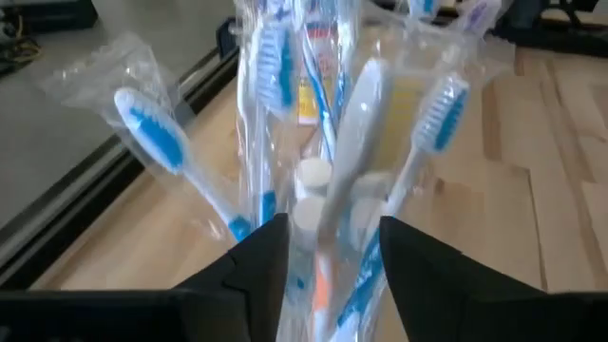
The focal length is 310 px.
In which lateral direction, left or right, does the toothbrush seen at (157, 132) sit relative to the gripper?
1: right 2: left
2
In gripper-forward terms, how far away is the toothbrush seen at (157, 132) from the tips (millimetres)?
8 millimeters
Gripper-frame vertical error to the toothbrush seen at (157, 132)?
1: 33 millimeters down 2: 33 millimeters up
2
